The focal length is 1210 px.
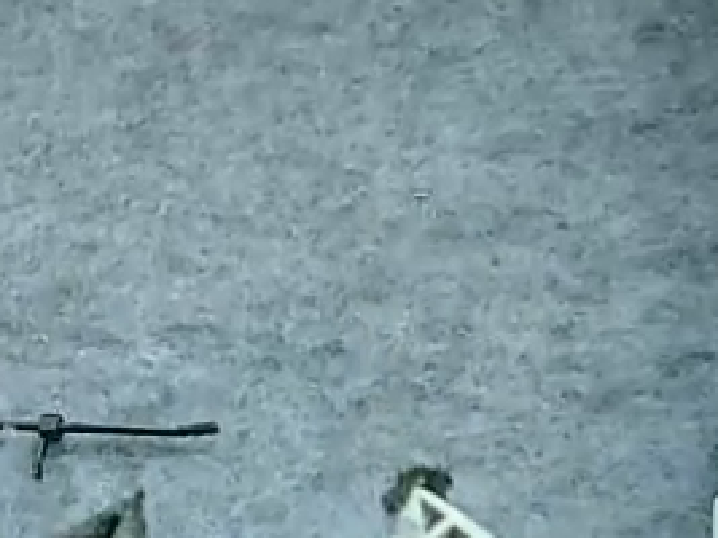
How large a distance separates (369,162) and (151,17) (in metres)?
0.07

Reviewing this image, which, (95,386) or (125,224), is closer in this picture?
(95,386)

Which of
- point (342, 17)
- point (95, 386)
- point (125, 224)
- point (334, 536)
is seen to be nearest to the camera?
point (334, 536)

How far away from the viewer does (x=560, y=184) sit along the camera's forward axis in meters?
0.27

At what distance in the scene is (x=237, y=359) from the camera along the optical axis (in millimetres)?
249

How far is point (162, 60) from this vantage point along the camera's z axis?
0.962ft

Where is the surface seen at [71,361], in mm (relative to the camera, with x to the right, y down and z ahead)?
(-61, 19, 252)

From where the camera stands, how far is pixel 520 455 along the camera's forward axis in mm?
234

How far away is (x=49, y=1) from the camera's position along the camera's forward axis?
0.31m

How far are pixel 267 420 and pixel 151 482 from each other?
0.086 ft

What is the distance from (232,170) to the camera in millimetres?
275

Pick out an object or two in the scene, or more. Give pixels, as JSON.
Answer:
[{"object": "thin black cable tie", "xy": [49, 429]}]

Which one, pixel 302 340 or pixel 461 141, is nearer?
pixel 302 340

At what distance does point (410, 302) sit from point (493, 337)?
1.8 cm

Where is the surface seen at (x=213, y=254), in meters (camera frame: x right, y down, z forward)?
(-0.031, -0.003, 0.264)

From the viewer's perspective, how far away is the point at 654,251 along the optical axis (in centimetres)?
25.5

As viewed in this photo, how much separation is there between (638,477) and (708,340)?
0.03m

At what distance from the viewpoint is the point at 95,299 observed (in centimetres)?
26.0
